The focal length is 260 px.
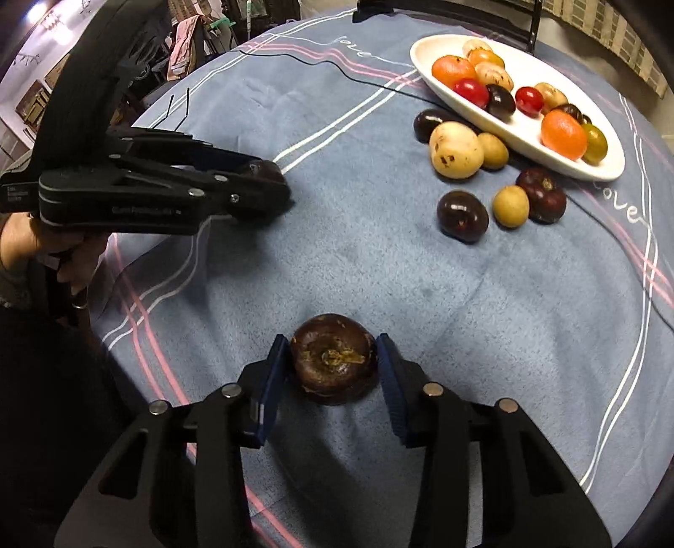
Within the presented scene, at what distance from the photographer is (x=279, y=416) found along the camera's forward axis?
0.380ft

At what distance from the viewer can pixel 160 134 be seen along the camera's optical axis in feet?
0.411

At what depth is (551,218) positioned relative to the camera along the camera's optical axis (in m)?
0.124

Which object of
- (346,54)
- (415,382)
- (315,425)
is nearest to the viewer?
(415,382)

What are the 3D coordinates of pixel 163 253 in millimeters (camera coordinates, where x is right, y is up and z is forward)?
(-134, 17, 171)

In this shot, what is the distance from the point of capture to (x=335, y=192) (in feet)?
0.546

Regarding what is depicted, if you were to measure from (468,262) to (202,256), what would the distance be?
0.170 meters

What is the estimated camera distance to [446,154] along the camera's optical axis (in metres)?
0.140

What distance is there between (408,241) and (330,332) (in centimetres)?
7.1

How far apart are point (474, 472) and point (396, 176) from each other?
189mm

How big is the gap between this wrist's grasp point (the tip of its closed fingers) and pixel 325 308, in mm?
21

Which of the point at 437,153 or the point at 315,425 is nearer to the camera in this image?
the point at 315,425

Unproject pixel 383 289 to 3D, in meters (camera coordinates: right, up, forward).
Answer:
(0.027, -0.008, 0.136)

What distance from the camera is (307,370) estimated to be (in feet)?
0.351

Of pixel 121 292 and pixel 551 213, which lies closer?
pixel 551 213

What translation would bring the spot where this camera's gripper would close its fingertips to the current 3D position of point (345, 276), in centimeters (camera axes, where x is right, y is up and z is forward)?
(0.5, 3.6, 1.3)

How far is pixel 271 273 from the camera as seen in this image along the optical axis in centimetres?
14.9

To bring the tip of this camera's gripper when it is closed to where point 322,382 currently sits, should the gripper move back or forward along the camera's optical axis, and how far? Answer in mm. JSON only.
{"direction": "back", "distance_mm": 25}

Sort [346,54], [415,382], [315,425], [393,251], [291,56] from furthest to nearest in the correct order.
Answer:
1. [291,56]
2. [346,54]
3. [393,251]
4. [315,425]
5. [415,382]

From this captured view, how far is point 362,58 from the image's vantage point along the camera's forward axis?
24.2 centimetres

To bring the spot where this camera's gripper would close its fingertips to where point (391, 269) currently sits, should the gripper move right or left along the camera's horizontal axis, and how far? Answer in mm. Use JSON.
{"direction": "right", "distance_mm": 31}

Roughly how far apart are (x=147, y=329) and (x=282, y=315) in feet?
0.346

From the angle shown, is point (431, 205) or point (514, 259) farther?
point (431, 205)

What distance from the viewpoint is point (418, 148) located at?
17.4 cm

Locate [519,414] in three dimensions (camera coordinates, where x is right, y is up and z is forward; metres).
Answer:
(0.059, -0.044, 0.057)

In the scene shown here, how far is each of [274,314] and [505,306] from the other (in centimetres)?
12.9

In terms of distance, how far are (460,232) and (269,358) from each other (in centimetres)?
11.8
